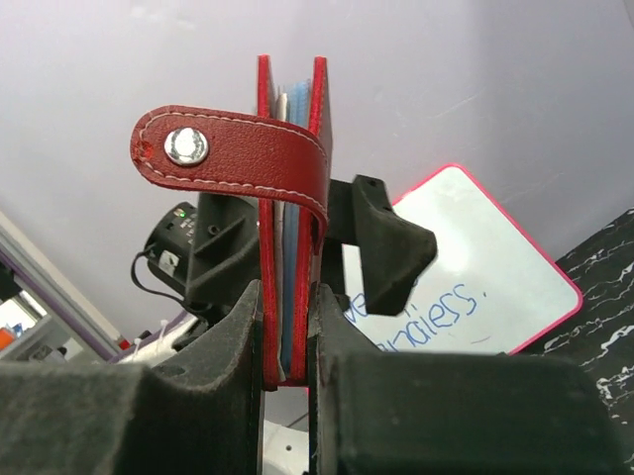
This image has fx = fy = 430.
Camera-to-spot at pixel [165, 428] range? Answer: 4.3 centimetres
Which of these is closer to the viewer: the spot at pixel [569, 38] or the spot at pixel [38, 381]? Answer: the spot at pixel [38, 381]
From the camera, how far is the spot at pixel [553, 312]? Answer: 60.4 centimetres
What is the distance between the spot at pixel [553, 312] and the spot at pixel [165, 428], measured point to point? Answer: 66.6 centimetres
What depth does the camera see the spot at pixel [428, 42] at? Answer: 67.8 centimetres
